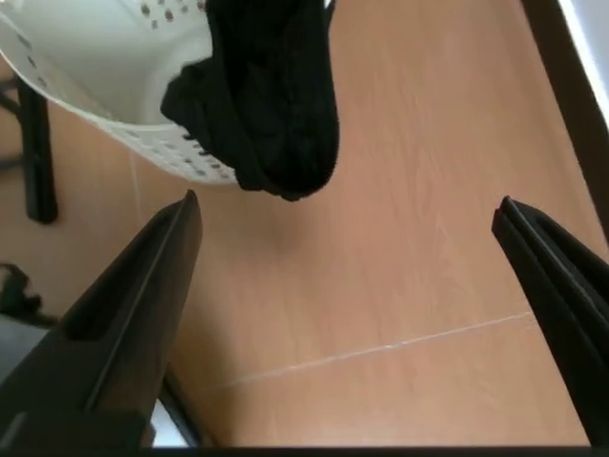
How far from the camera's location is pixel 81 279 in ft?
2.41

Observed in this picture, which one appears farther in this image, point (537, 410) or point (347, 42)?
point (347, 42)

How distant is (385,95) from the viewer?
797 mm

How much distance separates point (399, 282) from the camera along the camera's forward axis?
2.317 feet

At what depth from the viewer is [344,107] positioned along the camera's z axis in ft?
2.60

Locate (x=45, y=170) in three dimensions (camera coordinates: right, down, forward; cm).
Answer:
(-47.3, -10.6, 77.1)

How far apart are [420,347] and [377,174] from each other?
31.1cm

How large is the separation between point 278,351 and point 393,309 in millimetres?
205

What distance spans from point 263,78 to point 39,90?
0.835ft

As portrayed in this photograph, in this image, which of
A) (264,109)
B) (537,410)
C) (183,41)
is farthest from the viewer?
(183,41)

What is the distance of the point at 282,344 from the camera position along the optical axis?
692 mm

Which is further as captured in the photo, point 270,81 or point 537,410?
point 537,410

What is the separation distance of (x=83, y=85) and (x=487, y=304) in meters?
0.73

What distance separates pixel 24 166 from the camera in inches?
30.10

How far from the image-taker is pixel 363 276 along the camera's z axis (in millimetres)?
711

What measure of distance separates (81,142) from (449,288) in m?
0.73

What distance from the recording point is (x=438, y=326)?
686 mm

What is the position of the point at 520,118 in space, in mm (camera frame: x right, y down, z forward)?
(414, -210, 774)

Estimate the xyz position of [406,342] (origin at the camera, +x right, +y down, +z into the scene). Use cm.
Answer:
(17.1, 18.9, 68.2)

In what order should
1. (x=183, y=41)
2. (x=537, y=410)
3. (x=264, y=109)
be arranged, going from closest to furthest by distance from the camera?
1. (x=264, y=109)
2. (x=537, y=410)
3. (x=183, y=41)

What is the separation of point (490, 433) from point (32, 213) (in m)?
0.86

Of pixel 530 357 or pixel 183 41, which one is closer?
pixel 530 357

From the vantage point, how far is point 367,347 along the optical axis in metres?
0.68
